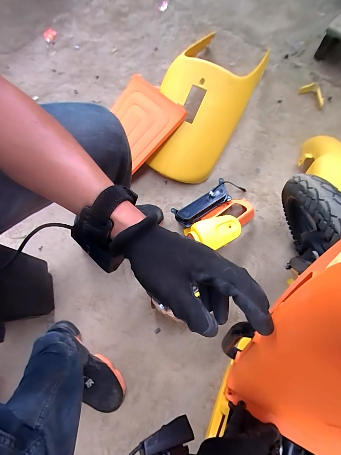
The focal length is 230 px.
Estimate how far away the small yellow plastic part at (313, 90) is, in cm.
88.2
